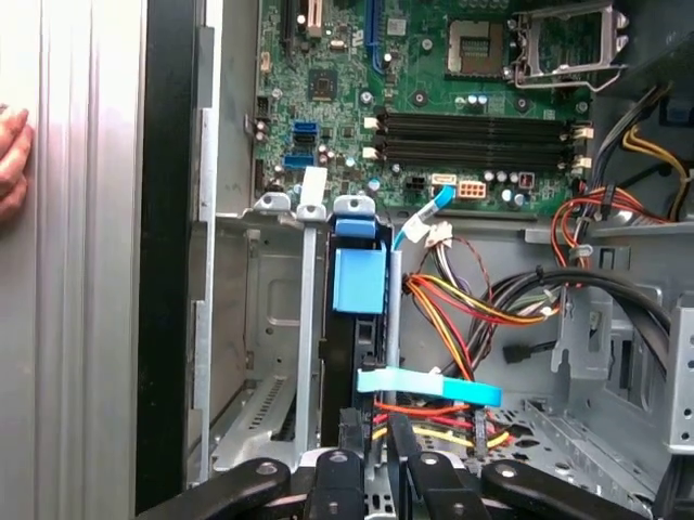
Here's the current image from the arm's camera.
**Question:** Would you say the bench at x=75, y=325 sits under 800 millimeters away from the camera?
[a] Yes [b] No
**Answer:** [a]

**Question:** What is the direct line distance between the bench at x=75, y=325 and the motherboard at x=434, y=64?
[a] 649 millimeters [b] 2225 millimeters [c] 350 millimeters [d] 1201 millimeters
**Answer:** [c]

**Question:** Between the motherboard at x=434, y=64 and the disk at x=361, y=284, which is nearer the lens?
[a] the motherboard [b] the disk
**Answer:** [b]

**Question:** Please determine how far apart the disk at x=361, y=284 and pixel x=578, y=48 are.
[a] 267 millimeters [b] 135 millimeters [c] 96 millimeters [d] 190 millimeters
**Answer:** [a]

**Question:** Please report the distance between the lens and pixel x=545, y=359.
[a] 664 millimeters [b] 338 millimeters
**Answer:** [b]

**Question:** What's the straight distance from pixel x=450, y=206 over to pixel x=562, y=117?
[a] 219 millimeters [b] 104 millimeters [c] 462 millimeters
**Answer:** [b]

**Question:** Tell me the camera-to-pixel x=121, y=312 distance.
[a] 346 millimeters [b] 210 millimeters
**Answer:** [a]

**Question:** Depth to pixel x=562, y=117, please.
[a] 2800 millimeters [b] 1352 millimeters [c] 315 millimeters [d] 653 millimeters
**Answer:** [c]

